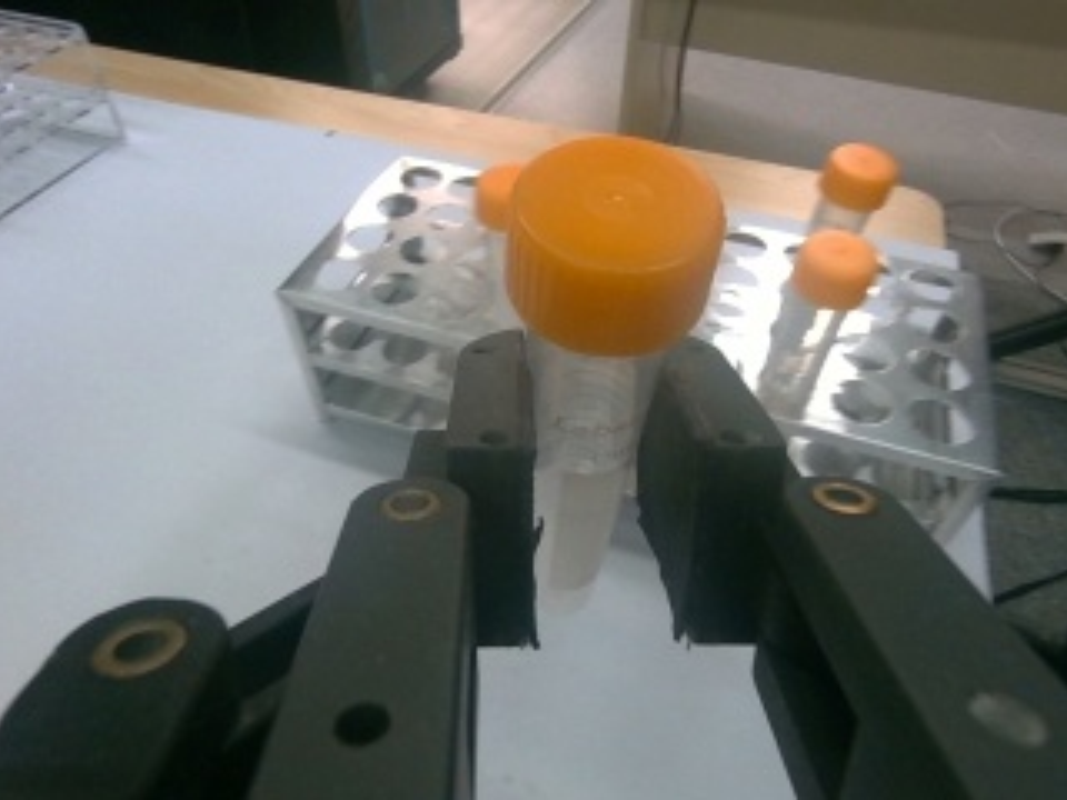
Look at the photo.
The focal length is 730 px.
the orange screw cap at 618,208 grip opening: 0.017 metres.
the orange screw cap at 618,208 depth (from camera): 0.061 metres.
